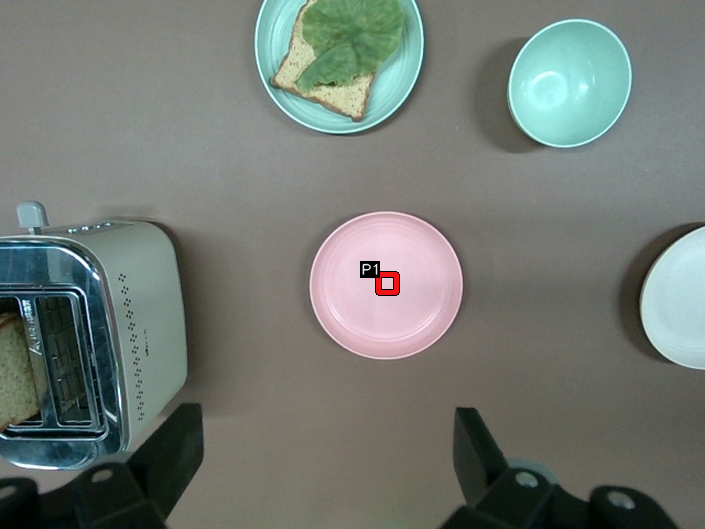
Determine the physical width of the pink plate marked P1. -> 20.2 cm
